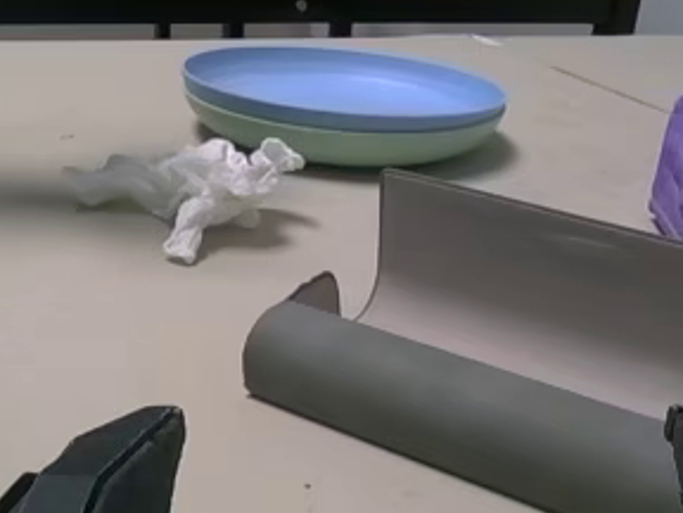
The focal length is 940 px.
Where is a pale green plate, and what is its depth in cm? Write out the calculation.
Location: (378, 148)
Edge pixels: (207, 127), (475, 145)
Apparent size = sqrt((475 - 207)^2 + (145 - 127)^2) = 269 px
Actual size ≈ 14.5 cm
Distance = focal length * actual size / apparent size = 940 * 14.5 / 269 = 50.7 cm
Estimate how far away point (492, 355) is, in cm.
32.5
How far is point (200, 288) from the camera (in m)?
0.352
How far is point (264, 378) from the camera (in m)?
0.284
